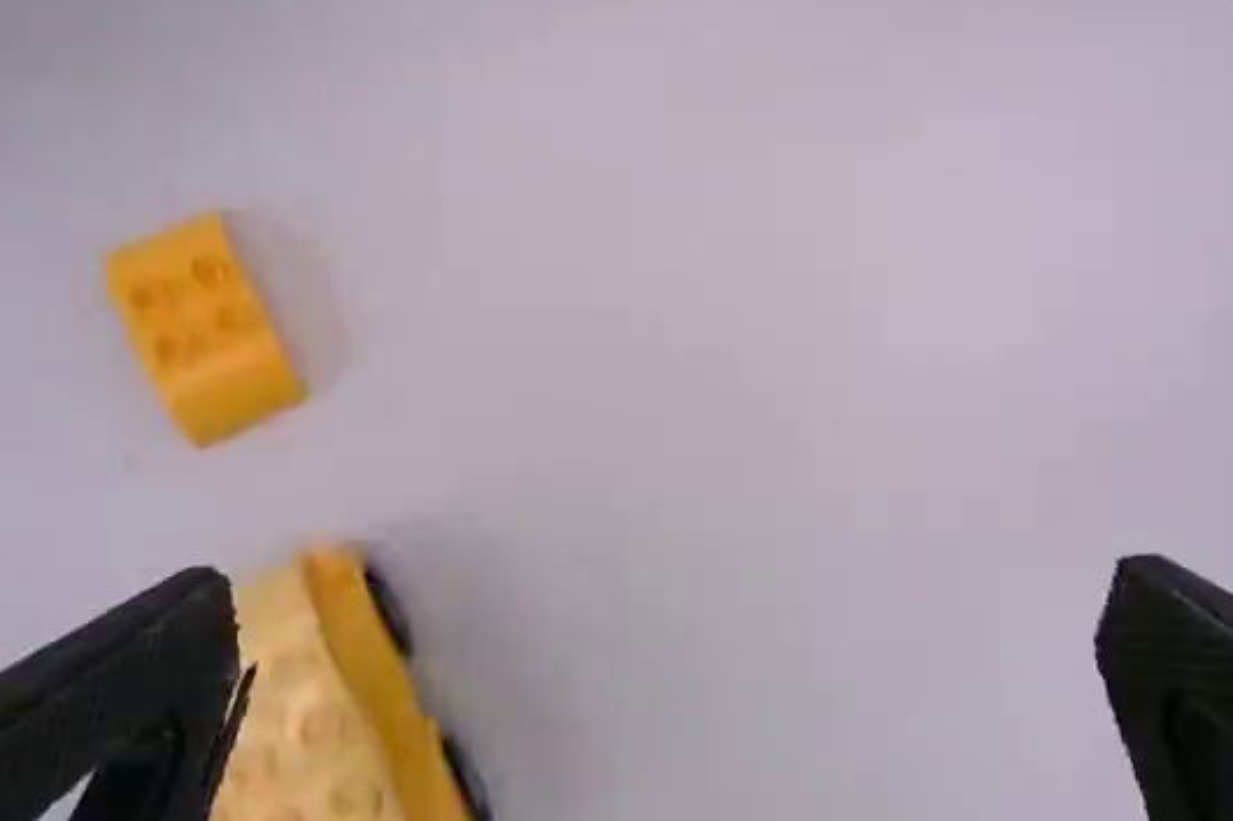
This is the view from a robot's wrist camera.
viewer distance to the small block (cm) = 24
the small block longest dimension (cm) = 6
